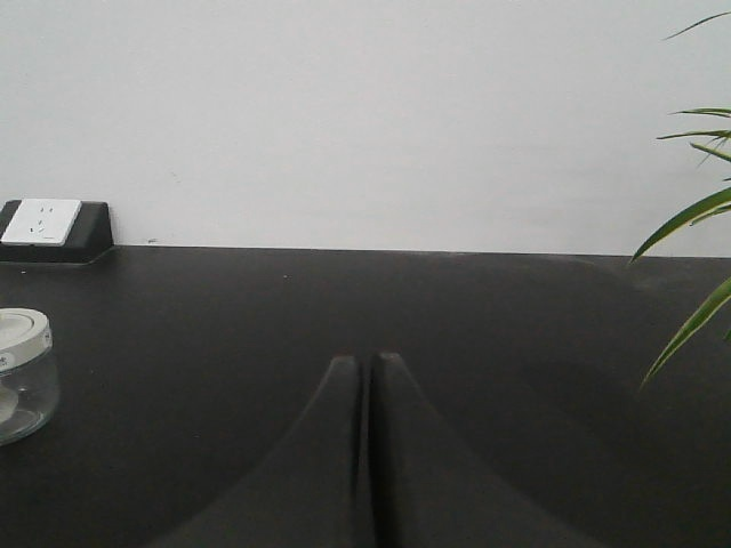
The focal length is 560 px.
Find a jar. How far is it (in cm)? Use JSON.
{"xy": [21, 370], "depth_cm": 39.1}
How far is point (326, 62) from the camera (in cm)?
78.1
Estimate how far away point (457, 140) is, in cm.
82.2
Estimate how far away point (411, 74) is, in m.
0.788
